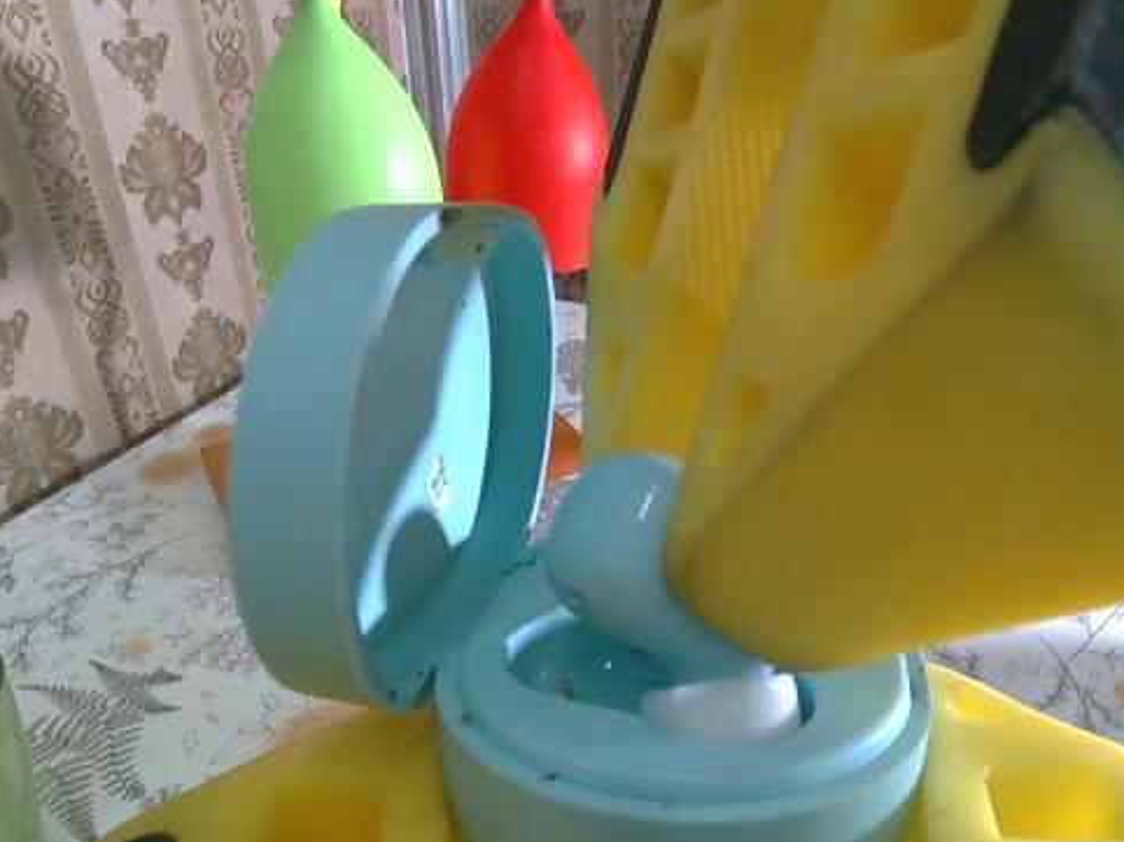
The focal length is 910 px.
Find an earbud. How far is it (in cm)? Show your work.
Position in the image: (612, 546)
Endpoints: (586, 470), (729, 740)
Size in pixels = √((729 - 586)² + (740 - 470)²) = 306 px
True size ≈ 2.3 cm
Distance = focal length · true size / size in pixels = 910 · 2.3 / 306 = 6.8 cm
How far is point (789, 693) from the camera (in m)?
0.065
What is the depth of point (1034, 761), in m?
0.069
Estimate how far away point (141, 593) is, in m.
0.469
